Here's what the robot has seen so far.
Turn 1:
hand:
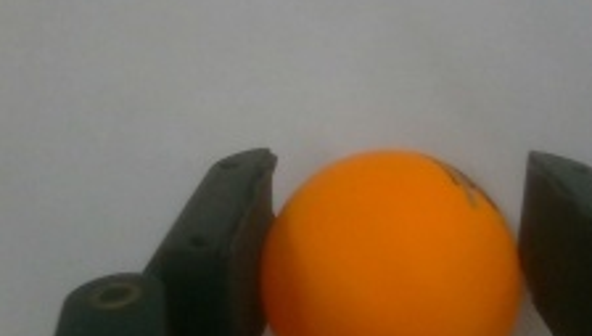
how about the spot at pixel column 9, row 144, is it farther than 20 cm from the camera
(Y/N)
N
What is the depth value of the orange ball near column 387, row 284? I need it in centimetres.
approx. 7.5 cm
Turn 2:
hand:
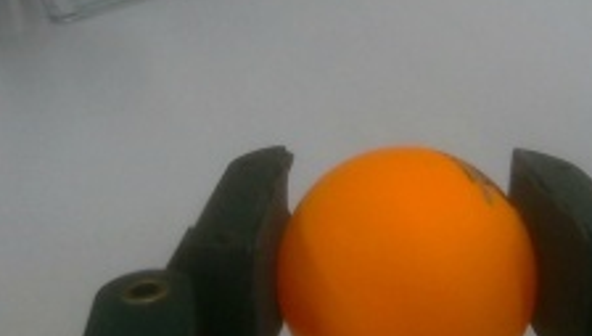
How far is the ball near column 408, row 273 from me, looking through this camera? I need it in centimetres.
approx. 7.4 cm
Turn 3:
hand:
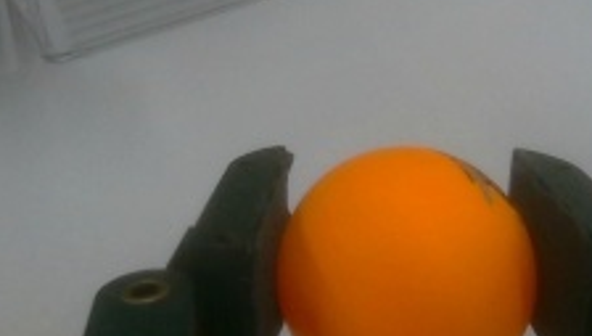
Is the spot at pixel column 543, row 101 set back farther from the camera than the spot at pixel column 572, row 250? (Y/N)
Y
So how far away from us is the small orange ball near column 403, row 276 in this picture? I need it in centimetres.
approx. 7.4 cm
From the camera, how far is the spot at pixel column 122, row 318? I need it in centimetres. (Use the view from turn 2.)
approx. 6.4 cm
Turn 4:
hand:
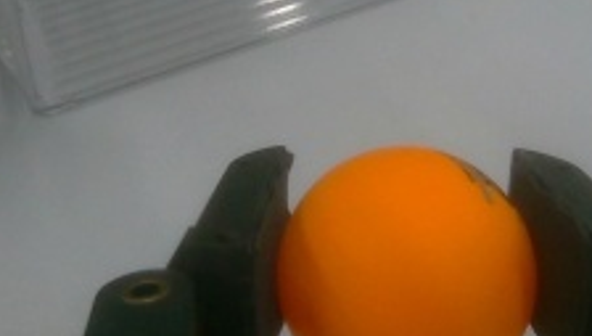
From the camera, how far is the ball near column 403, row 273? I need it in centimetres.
approx. 7.4 cm
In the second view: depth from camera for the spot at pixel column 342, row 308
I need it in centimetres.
approx. 7.7 cm
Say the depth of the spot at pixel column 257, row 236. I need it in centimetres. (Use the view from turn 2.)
approx. 7.5 cm
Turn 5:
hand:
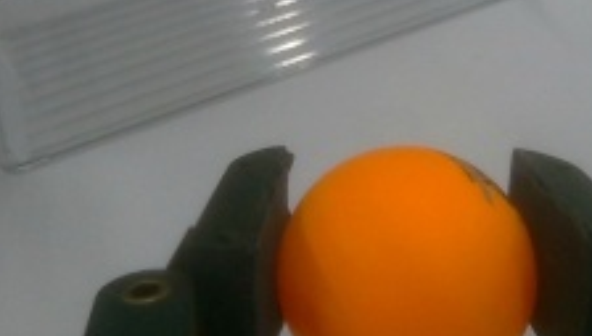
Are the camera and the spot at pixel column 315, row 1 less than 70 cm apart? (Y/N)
Y
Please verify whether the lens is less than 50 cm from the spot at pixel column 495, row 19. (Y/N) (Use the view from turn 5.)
Y
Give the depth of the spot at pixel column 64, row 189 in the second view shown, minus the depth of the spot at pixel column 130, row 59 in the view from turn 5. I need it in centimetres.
-4.6 cm
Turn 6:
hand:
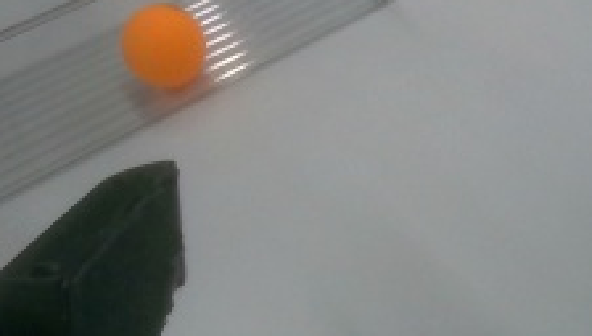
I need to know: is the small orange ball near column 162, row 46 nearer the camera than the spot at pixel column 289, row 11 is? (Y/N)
Y
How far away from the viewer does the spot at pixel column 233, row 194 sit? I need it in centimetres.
approx. 25.2 cm
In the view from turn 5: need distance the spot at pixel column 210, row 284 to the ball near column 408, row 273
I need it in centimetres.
approx. 2.5 cm
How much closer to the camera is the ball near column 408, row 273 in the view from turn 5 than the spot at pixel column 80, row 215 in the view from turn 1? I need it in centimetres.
5.2 cm
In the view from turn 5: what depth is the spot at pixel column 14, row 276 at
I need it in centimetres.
approx. 20.2 cm
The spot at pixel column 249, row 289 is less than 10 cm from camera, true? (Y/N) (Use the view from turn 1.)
Y
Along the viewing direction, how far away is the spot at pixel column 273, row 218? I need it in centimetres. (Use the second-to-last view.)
approx. 8.4 cm
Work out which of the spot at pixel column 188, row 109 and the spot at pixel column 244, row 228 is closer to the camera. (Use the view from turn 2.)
the spot at pixel column 244, row 228
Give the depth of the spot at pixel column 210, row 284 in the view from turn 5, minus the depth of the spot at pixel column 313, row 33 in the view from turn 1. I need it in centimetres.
-6.4 cm
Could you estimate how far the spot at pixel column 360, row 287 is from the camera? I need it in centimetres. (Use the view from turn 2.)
approx. 7.6 cm
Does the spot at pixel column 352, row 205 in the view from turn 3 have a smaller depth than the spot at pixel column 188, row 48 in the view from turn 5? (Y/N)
Y
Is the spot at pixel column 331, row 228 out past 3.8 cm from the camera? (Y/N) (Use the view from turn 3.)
Y
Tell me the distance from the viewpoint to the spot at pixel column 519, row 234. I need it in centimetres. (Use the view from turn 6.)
approx. 21.5 cm
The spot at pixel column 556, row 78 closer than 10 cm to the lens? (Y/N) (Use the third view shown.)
N
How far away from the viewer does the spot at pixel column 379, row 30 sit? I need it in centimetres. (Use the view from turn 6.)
approx. 30.9 cm
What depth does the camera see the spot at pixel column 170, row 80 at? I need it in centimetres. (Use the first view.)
approx. 13.6 cm
